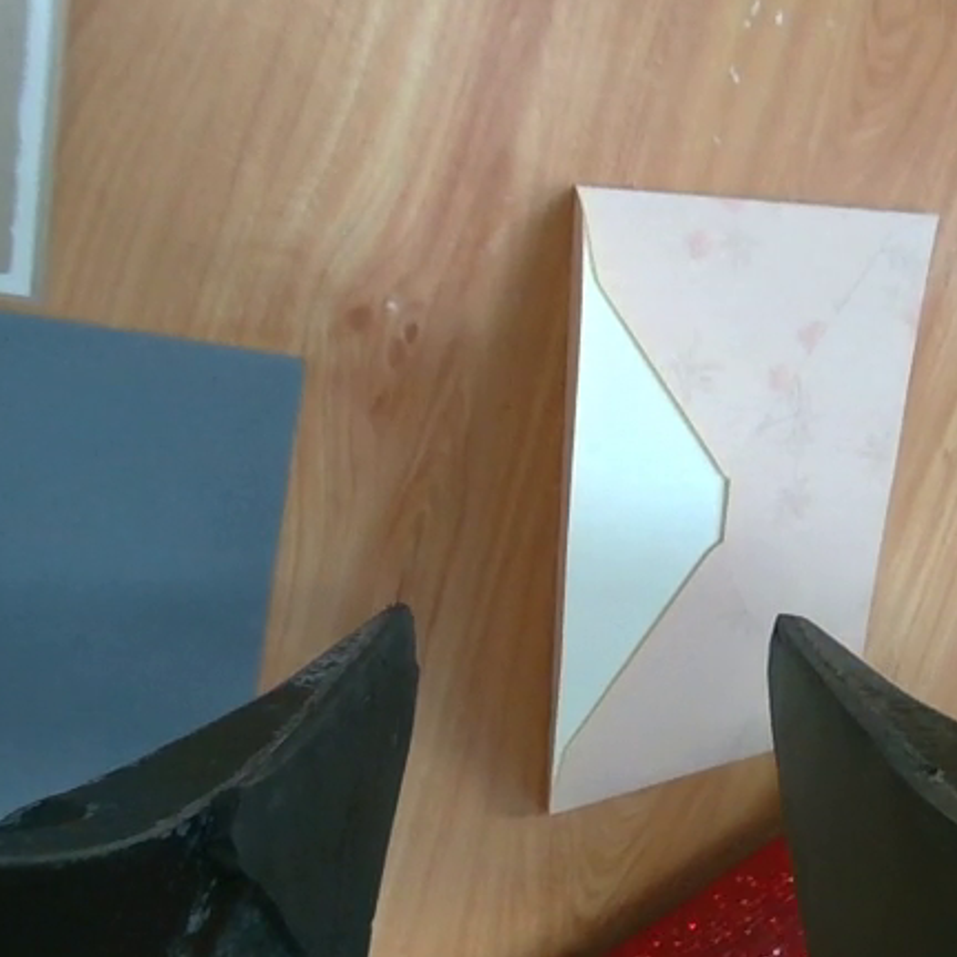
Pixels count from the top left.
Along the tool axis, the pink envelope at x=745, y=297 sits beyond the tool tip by 12cm.
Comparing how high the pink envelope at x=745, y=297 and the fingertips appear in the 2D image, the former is higher.
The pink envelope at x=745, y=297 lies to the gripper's right.
